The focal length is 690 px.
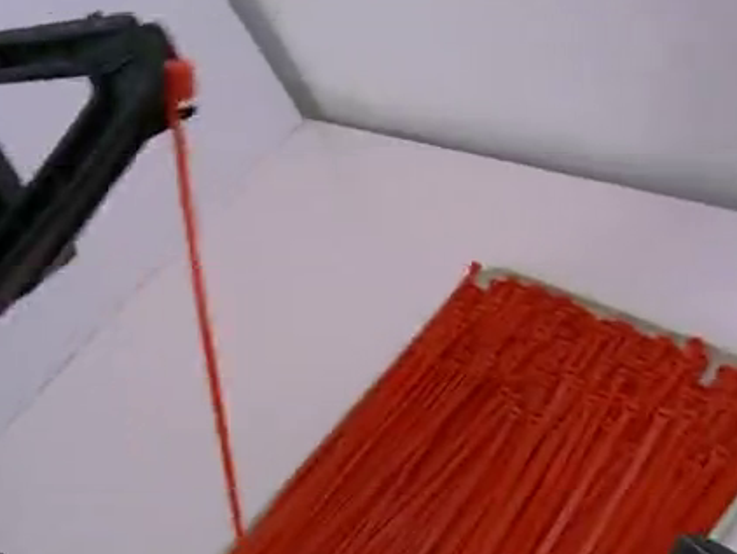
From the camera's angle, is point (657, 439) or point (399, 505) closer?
point (657, 439)

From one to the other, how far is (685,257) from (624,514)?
0.691ft

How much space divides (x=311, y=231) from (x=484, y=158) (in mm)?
197

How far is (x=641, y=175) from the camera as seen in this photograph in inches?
23.63

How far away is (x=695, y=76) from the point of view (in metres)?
0.497

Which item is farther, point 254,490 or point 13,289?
point 254,490

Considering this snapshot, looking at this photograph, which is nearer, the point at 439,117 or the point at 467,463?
the point at 467,463

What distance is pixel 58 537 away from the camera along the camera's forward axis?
606mm

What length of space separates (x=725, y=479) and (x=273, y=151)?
677 millimetres

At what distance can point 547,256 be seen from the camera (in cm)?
57.7

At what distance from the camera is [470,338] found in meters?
0.539

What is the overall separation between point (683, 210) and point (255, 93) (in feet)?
1.765

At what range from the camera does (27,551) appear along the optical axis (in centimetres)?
61.2

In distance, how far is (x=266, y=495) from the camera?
535 mm

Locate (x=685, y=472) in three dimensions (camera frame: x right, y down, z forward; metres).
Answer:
(0.184, 0.114, 0.399)

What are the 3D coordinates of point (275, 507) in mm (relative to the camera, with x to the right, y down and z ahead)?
(-72, 178, 514)

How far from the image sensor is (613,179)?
62.8 cm
